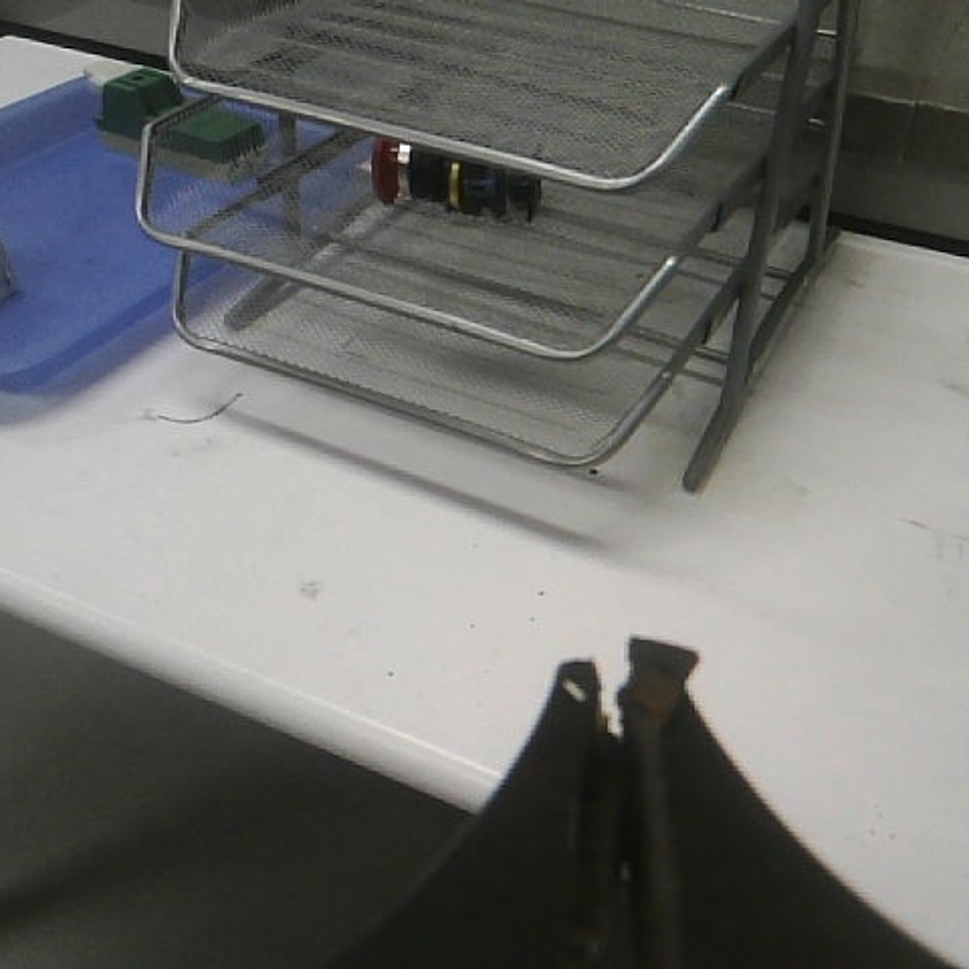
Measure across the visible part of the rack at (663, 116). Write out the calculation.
Physical size ≈ 38.1 cm
Opposite edges: (141, 155), (823, 252)
Size in the image = √((823 - 141)² + (252 - 155)²) = 689 px
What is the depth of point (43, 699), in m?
1.229
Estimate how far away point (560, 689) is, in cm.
10.4
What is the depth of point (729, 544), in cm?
45.7
